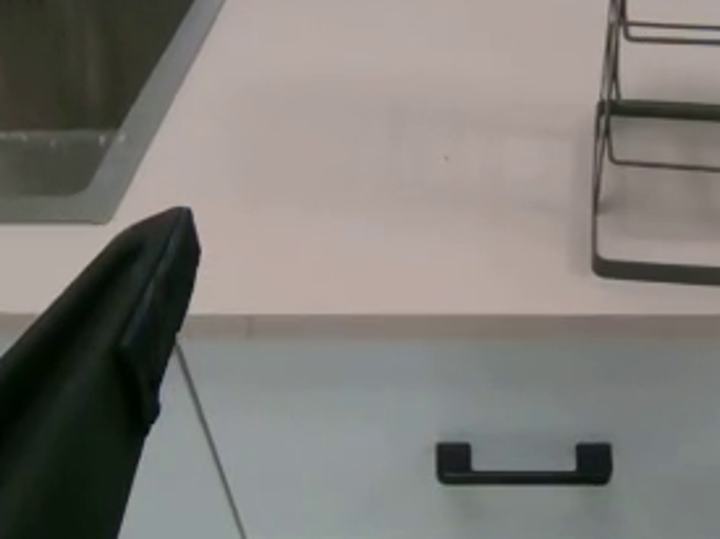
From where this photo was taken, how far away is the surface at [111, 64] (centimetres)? 84.9 cm
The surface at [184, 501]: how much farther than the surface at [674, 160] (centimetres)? 7.9 cm
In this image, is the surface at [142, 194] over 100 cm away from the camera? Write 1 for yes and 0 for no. 0
